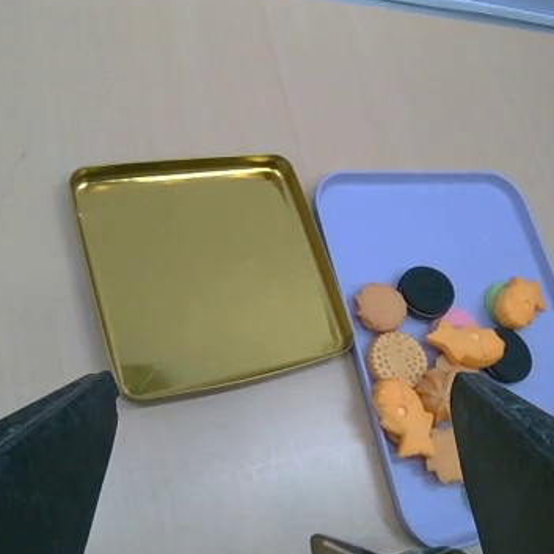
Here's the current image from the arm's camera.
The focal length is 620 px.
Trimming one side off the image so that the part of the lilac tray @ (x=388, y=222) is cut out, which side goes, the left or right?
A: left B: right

B

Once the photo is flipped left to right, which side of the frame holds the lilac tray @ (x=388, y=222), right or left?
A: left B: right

A

